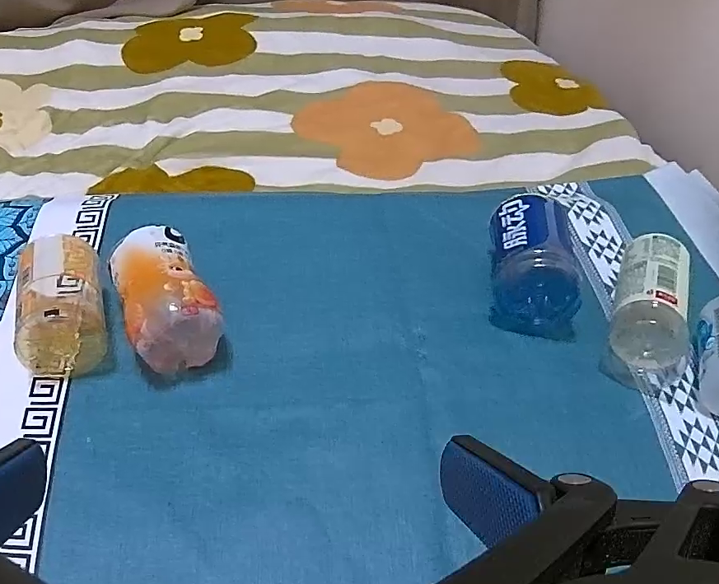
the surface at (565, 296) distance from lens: 0.403 meters
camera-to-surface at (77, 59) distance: 1.032 meters
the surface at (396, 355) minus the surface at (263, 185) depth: -0.420 meters
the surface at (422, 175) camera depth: 0.869 meters
